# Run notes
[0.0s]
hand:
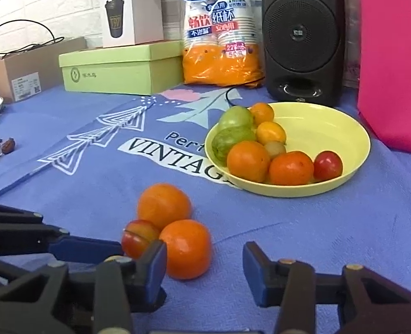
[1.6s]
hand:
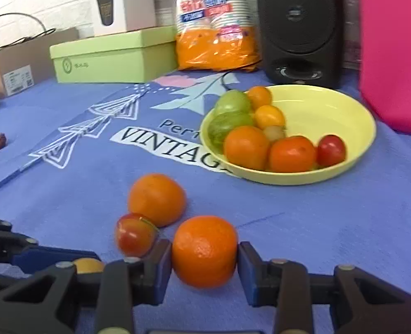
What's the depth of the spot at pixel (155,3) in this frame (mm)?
Somewhere near 601 mm.
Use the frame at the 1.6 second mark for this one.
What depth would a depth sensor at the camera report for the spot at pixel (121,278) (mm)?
Roughly 81 mm.
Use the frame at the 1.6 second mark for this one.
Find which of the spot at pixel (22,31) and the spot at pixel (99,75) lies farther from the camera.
The spot at pixel (22,31) is the more distant one.
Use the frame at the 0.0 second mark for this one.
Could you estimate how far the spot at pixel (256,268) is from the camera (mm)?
I'd say 103 mm.
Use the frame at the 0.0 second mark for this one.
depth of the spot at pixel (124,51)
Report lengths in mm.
Roughly 527 mm.
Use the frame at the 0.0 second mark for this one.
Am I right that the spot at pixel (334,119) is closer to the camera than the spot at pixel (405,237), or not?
no
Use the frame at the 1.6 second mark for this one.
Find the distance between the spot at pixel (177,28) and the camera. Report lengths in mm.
It's about 514 mm away.
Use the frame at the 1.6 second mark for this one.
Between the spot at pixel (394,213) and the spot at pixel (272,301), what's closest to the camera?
The spot at pixel (272,301), it seems.
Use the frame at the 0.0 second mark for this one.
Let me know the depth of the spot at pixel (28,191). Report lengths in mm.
The camera is 310 mm from the spot at pixel (28,191).
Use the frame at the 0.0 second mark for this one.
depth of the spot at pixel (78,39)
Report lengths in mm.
Approximately 759 mm.
